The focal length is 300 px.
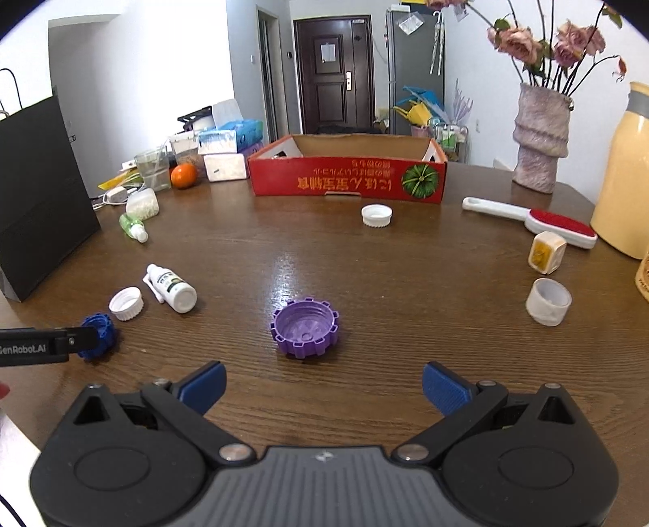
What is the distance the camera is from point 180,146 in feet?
1.985

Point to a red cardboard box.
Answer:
[348, 172]

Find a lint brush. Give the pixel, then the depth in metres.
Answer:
(535, 217), 0.356 metres

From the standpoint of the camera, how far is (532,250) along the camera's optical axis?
0.981ft

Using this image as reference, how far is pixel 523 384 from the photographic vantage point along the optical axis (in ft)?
0.626

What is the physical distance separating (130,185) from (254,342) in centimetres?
74.2

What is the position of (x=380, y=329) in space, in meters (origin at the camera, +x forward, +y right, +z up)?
(0.251, 0.045, -0.031)

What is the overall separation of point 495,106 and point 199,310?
5.743 ft

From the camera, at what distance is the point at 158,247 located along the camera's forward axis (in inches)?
15.52

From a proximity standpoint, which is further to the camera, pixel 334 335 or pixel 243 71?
pixel 243 71

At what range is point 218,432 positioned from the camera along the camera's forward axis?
62 millimetres

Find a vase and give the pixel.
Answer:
[539, 158]

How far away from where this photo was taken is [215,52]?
78.26 inches

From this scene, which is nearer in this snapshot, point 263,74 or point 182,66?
point 182,66

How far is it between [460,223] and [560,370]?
0.844 ft

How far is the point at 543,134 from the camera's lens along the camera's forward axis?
43.3cm

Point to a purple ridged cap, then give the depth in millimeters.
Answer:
[304, 326], 244 millimeters

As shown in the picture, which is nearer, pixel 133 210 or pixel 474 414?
pixel 474 414

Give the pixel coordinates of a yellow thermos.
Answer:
(625, 174)

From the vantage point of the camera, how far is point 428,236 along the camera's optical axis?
367 millimetres

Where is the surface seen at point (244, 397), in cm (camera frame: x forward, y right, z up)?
(20.5, -6.0, -7.6)

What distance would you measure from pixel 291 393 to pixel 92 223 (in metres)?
0.581
